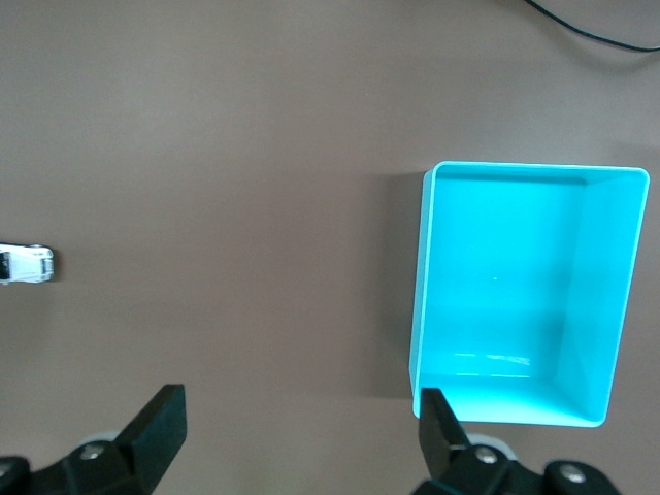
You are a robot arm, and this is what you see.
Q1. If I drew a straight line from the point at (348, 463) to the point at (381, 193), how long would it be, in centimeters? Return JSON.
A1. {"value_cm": 43.0}

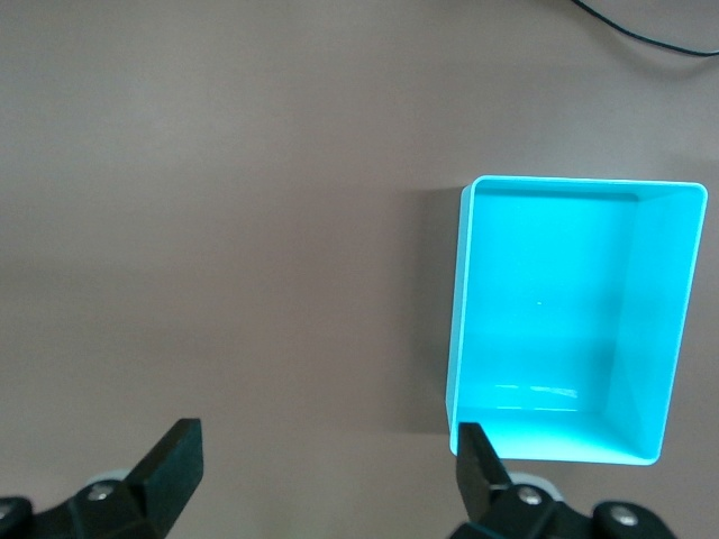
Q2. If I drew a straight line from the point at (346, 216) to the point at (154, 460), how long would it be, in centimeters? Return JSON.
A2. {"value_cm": 45.4}

